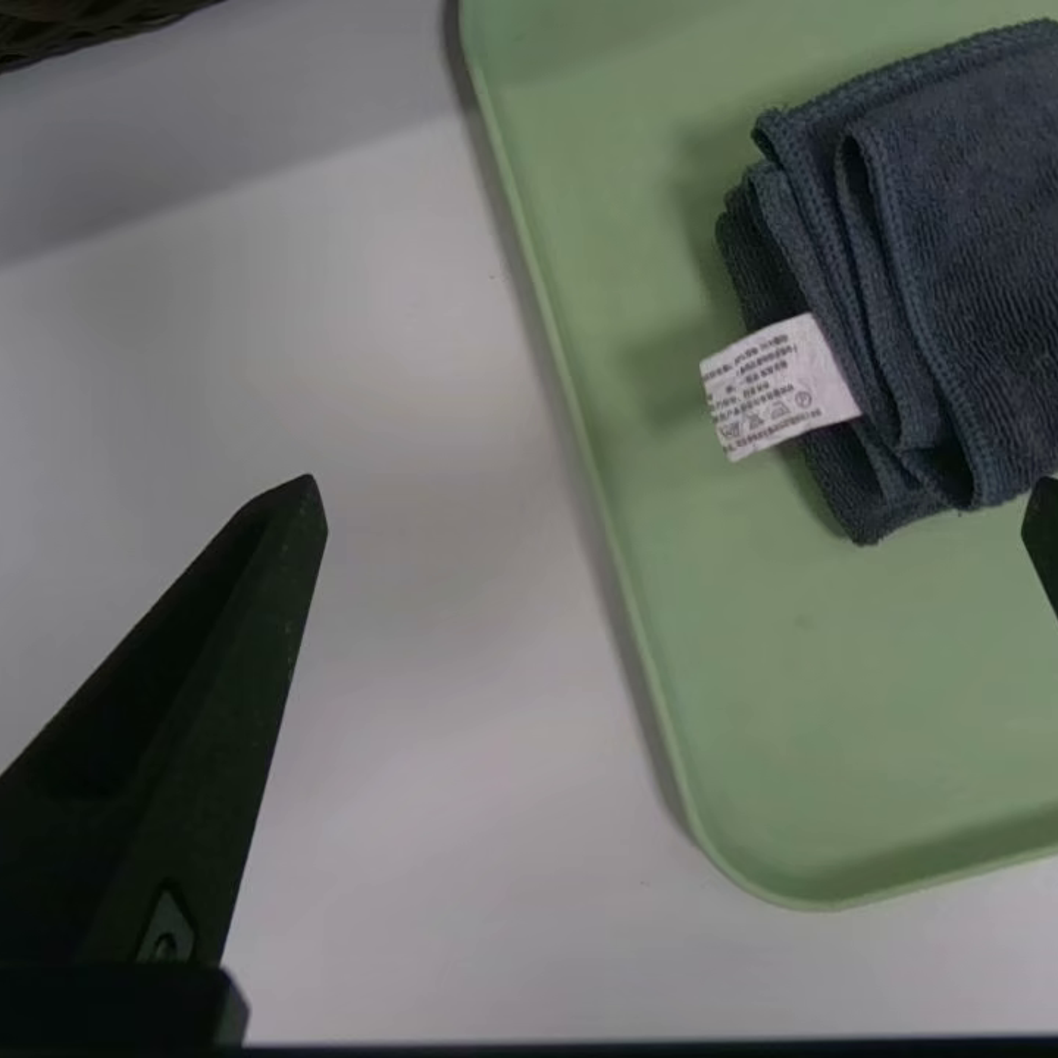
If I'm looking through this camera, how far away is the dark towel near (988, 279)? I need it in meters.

0.204

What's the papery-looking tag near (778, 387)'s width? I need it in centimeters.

3.0

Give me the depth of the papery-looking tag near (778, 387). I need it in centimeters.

21.3

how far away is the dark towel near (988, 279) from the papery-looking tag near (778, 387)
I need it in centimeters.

5.0

